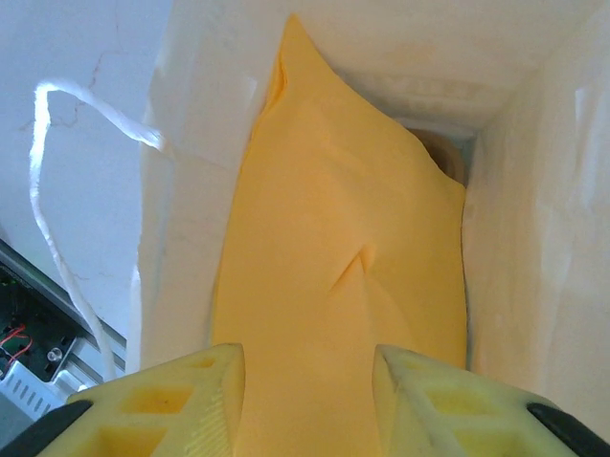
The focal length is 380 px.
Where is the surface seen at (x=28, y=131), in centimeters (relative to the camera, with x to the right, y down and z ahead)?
(-30.4, -10.7, 40.7)

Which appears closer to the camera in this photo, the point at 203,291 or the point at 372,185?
the point at 203,291

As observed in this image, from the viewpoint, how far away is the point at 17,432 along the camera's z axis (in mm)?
408

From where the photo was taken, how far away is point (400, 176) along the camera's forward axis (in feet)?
0.647

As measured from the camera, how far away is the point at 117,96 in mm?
388

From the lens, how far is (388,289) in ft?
0.566

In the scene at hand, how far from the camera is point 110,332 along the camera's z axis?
0.387m

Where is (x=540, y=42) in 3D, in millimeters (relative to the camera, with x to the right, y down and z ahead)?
(87, -69, 139)

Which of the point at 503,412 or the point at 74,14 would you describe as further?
the point at 74,14

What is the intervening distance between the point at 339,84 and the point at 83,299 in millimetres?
354

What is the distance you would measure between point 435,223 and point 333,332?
10.0 centimetres

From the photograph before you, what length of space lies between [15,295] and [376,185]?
41.1cm

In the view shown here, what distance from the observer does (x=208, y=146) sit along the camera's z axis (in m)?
0.120

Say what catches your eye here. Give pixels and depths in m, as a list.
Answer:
- yellow sheet [344, 267]: 0.161 m

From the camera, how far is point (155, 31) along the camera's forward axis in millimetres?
380

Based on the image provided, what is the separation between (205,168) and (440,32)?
111 millimetres

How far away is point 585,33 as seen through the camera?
119 mm

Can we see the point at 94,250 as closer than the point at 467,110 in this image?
No
